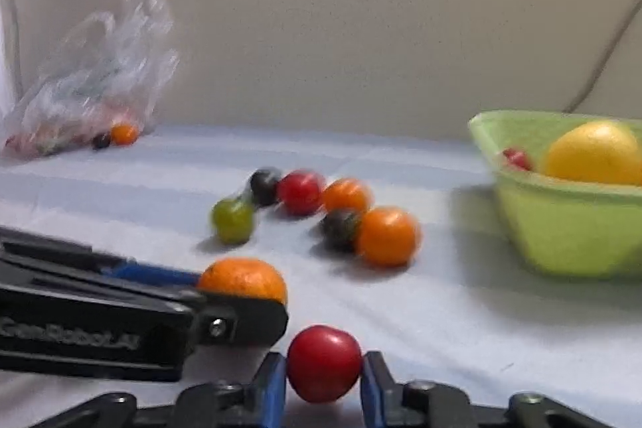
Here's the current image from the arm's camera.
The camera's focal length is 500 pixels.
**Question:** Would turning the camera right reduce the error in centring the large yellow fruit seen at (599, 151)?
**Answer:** Yes.

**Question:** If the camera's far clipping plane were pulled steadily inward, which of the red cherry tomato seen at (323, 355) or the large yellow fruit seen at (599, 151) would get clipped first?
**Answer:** The large yellow fruit.

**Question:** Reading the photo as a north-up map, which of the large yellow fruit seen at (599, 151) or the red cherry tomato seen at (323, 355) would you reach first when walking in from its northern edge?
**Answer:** The large yellow fruit.

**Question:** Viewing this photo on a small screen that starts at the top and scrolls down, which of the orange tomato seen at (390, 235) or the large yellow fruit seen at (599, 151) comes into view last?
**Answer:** The orange tomato.

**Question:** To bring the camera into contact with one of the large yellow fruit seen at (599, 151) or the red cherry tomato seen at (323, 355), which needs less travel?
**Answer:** The red cherry tomato.

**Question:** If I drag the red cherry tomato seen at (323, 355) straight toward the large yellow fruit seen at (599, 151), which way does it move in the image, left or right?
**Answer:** Right.

